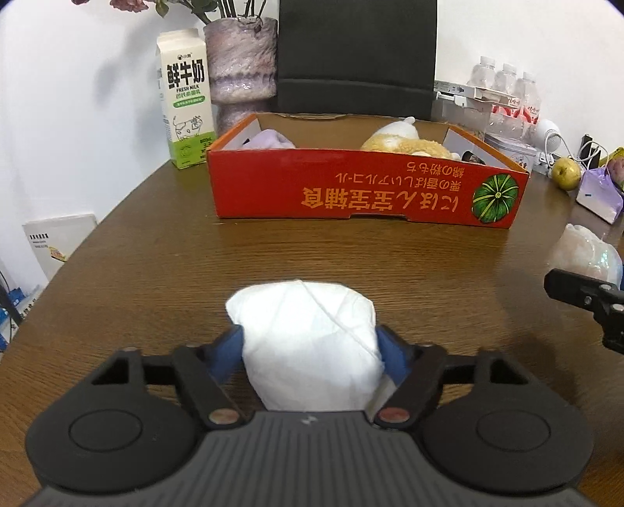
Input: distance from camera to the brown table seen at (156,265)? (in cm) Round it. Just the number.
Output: 22
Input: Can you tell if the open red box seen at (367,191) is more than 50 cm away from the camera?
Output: No
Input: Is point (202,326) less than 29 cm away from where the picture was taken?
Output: Yes
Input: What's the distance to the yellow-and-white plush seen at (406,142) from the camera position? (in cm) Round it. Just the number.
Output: 27
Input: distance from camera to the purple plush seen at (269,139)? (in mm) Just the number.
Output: 288
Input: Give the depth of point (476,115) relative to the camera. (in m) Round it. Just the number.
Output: 0.41
